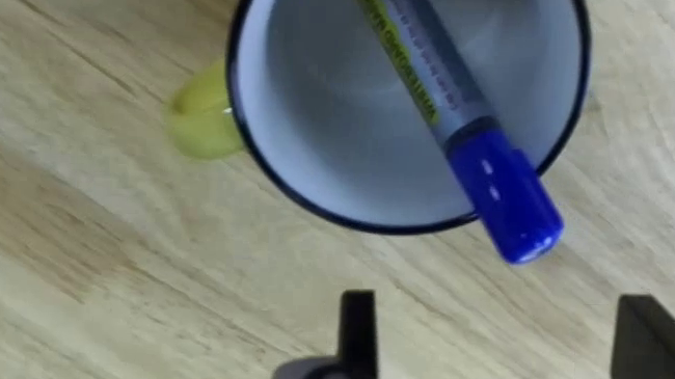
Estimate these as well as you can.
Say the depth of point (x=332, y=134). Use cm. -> about 25.3 cm
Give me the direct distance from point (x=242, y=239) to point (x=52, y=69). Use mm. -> about 101 mm
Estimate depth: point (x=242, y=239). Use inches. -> about 13.1 in
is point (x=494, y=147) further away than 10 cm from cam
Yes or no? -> yes
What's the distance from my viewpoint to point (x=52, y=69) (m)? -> about 0.297 m
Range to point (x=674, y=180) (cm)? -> about 31.5 cm
